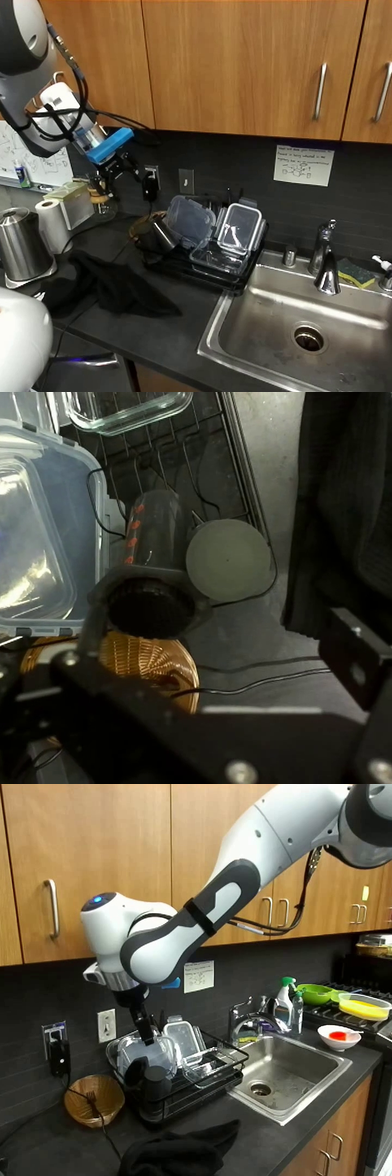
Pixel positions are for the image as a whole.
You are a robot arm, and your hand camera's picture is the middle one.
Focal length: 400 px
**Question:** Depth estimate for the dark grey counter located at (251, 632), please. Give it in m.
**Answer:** 0.480 meters

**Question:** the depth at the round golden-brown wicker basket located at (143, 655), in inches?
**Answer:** 17.4 inches

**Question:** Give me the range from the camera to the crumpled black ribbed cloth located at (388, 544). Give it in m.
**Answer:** 0.396 meters

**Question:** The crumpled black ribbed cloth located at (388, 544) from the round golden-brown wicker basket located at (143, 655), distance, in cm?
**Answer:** 26.7 centimeters

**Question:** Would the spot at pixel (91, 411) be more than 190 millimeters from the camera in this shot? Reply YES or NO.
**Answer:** YES

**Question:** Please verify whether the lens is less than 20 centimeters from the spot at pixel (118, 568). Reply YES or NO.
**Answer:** NO

